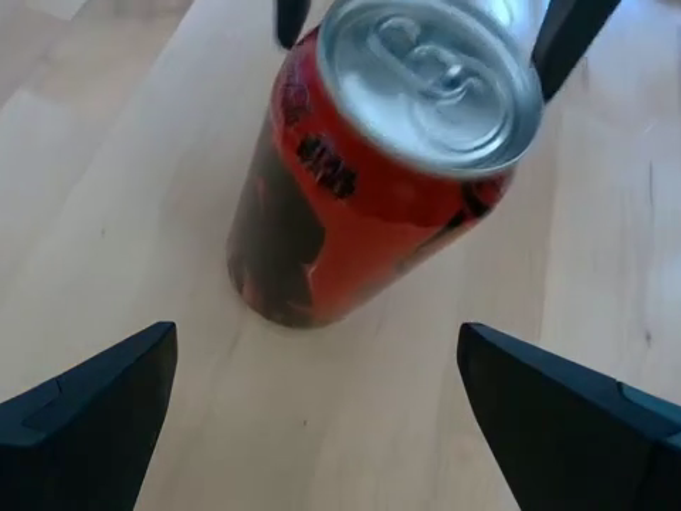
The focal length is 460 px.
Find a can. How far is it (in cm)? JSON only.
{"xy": [406, 101], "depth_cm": 10.6}
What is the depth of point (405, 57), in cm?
11.1
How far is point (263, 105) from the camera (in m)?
0.24
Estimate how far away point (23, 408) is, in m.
0.07
